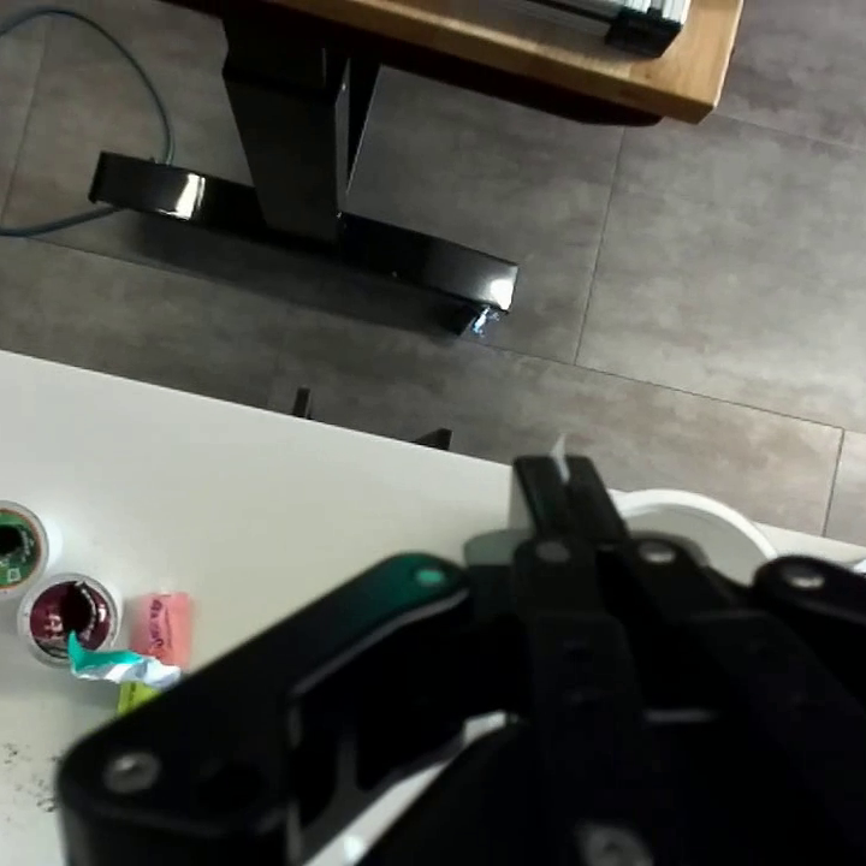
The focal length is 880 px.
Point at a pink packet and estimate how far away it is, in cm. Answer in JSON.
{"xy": [160, 611], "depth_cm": 49.0}
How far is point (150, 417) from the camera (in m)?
0.506
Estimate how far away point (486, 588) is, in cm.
12.8
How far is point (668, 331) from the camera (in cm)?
142.4
